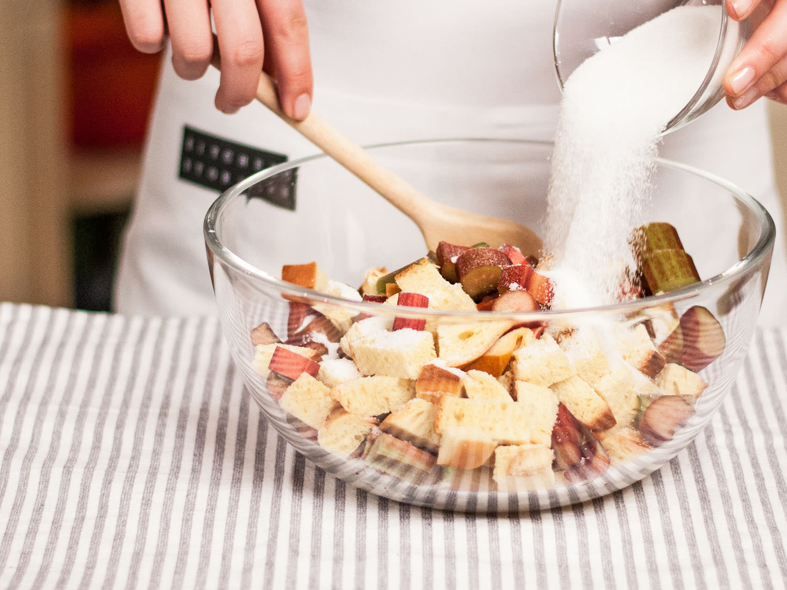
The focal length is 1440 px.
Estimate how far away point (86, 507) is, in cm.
59.0
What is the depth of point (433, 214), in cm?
71.7
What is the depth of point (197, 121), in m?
0.867
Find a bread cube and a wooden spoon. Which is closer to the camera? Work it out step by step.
Bread cube: pixel (374, 394), depth ≈ 55.7 cm
Wooden spoon: pixel (327, 133), depth ≈ 69.6 cm
Comparison: 55.7 < 69.6
Answer: bread cube
